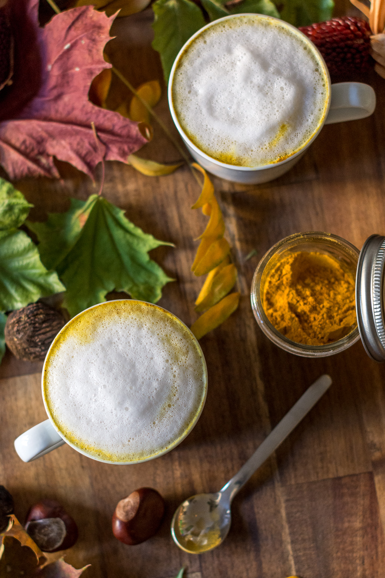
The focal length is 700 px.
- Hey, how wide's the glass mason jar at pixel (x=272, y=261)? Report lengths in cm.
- 7.1 centimetres
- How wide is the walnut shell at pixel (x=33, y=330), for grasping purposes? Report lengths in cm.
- 3.7 centimetres
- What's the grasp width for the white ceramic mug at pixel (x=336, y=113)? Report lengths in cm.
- 8.7 centimetres
